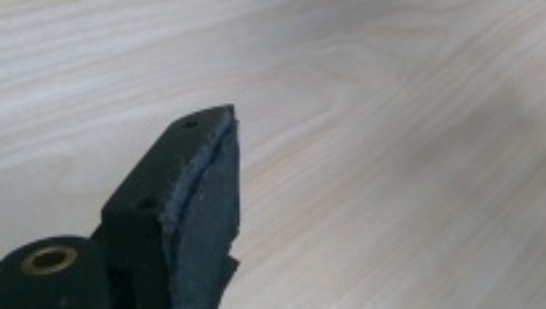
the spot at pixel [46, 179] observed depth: 21.1 centimetres
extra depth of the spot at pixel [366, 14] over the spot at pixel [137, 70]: 8.5 centimetres
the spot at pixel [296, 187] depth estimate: 26.0 centimetres
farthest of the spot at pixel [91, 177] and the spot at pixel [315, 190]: the spot at pixel [315, 190]
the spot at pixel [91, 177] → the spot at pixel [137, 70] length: 5.0 centimetres
